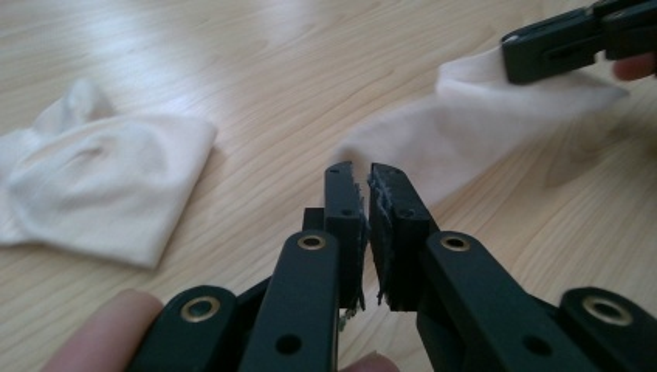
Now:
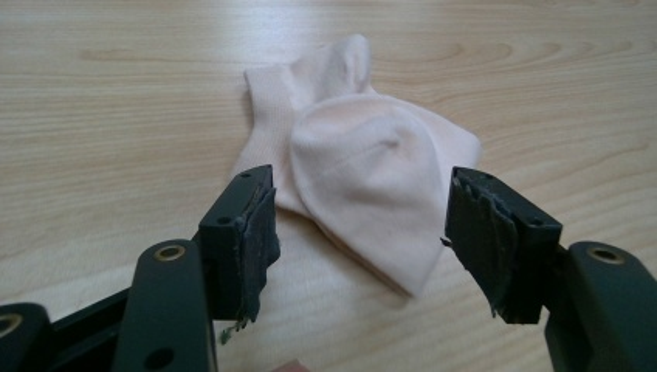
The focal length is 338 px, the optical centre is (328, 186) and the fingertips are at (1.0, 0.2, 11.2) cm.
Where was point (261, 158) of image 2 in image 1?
out of view
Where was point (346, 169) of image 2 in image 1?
[48, 186]
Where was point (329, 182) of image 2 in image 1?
[41, 202]
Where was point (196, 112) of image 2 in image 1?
out of view
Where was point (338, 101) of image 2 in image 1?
[61, 137]
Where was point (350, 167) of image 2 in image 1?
[51, 183]
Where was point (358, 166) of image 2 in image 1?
[59, 179]
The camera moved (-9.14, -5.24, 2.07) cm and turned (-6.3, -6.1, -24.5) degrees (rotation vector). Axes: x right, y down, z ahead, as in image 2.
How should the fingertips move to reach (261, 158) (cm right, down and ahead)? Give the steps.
In image 1: out of view, so can't triangulate
Depth ≈ 13.6 cm
Right of the camera = (x - centre x) * depth / focal length = (261 - 328) * 13.6 / 338 = -2.7 cm
Down from the camera = (y - centre y) * depth / focal length = (158 - 186) * 13.6 / 338 = -1.1 cm
From the fingertips = (right, down, depth) - fingertips = (-2.7, -1.1, 13.6) - (1.0, 0.2, 11.2) = (-3.7, -1.3, 2.4) cm
Would closing now pinch that exact spot? no
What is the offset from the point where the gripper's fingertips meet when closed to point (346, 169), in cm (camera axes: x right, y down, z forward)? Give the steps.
In image 1: (48, 186)
Lens distortion: small
Corrected for the turn = (48, 186) rotated by (6.3, 6.1, 24.5) degrees = (128, 48)
Parallax in x = 128 - 346 = -218 px
Pixels from centre = 128 - 328 = -200 px
Depth = (focal length * move right - pixels from centre * move ahead) / parallax = (338 * (-9.14) - (-200) * 2.07) / (-218) = (-3089.32 - (-414)) / (-218) = -2675.32 / (-218) = 12.3 cm
Right of the camera = (x - centre x) * depth / focal length = (346 - 328) * 12.3 / 338 = 0.7 cm
Down from the camera = (y - centre y) * depth / focal length = (169 - 186) * 12.3 / 338 = -0.6 cm
From the fingertips = (right, down, depth) - fingertips = (0.7, -0.6, 12.3) - (1.0, 0.2, 11.2) = (-0.3, -0.8, 1.1) cm
Would closing now pinch that exact spot? maybe
